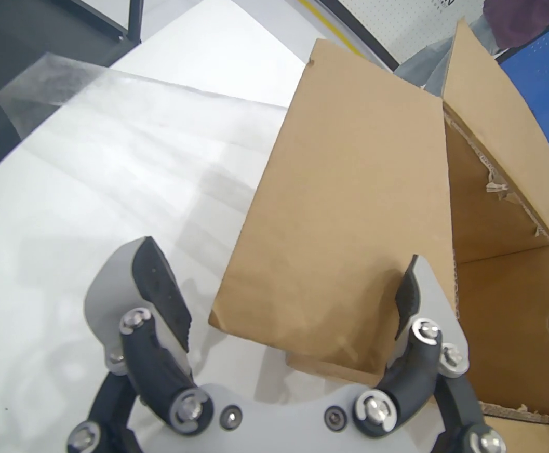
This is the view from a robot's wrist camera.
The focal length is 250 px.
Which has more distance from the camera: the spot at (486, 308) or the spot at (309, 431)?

spot at (486, 308)

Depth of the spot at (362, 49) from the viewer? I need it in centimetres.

192

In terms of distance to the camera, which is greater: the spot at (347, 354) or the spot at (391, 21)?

spot at (391, 21)

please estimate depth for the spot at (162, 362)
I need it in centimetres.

7

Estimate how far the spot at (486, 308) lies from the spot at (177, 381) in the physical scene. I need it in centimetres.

46

